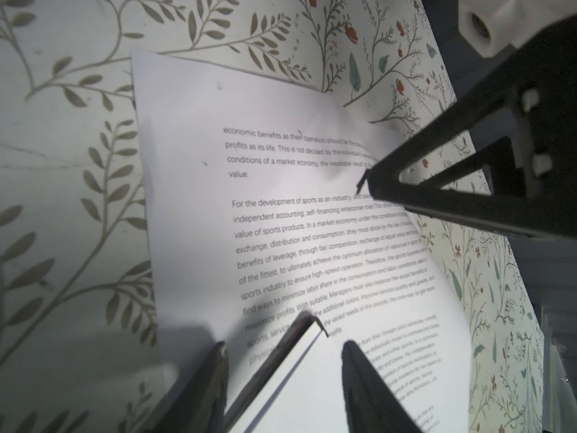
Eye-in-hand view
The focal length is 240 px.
the spot at 57,197 depth estimate: 7 centimeters
the spot at 446,292 z-depth: 23 centimeters
proximity winner the spot at 200,309 vs the spot at 464,366: the spot at 200,309
viewer distance to the spot at 231,305: 10 centimeters
lens-to-spot at 117,350 distance: 8 centimeters
measured distance the spot at 117,350 to the spot at 57,197: 5 centimeters
